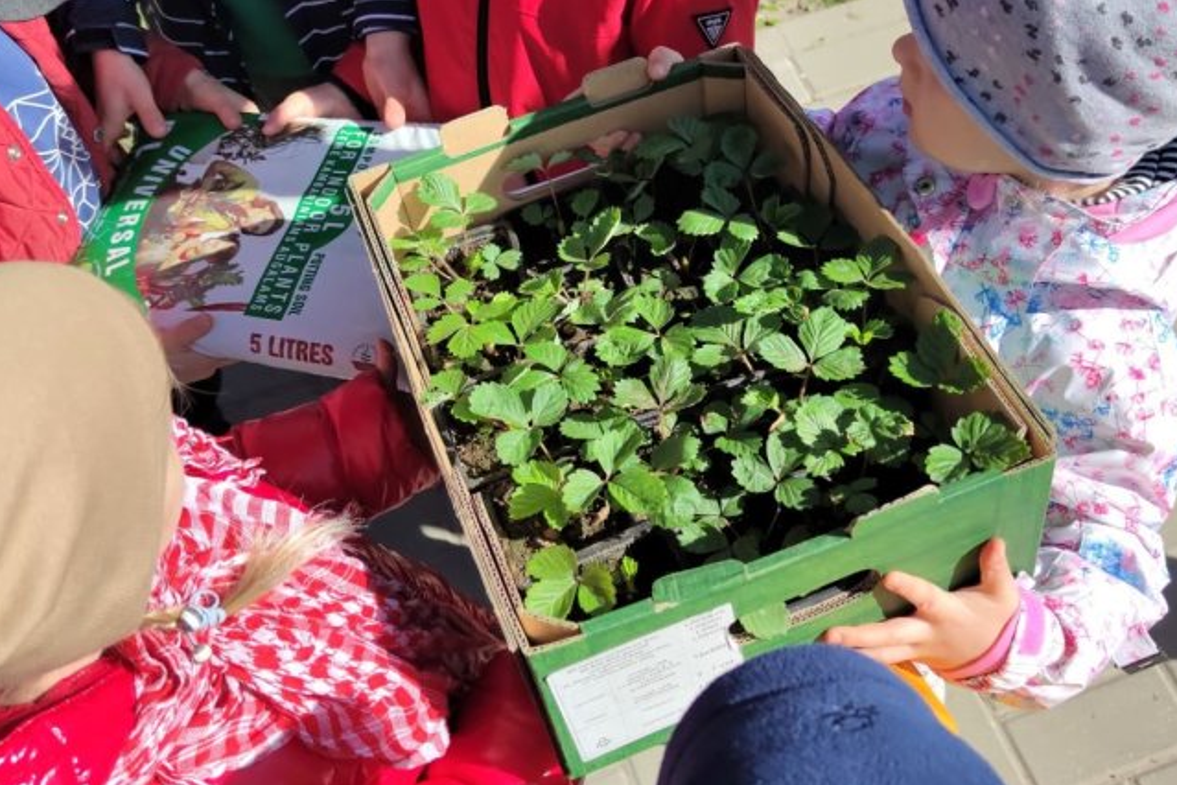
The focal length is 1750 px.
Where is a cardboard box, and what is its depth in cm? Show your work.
Position in the image: (700, 609)
Opposite edges: (590, 83), (783, 642)
Span in pixels = sqrt((783 - 590)^2 + (642 - 83)^2) = 591 px
Actual span: about 32.2 cm
Distance from the camera = focal length * actual span / span in pixels = 1750 * 32.2 / 591 = 95.3 cm
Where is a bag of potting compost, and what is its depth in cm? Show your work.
Position in the image: (255, 238)
Opposite edges: (104, 209), (369, 264)
Span in pixels = sqrt((369 - 104)^2 + (264 - 209)^2) = 271 px
Actual span: about 19.5 cm
Distance from the camera = focal length * actual span / span in pixels = 1750 * 19.5 / 271 = 125.9 cm
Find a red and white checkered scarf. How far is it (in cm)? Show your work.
Position in the image: (284, 651)
Opposite edges: (140, 702), (461, 596)
Span in pixels = sqrt((461 - 140)^2 + (702 - 596)^2) = 338 px
Actual span: about 19.3 cm
Distance from the camera = focal length * actual span / span in pixels = 1750 * 19.3 / 338 = 99.9 cm
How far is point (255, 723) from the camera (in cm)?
99.6
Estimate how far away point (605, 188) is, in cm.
118.8
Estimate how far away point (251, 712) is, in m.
0.994
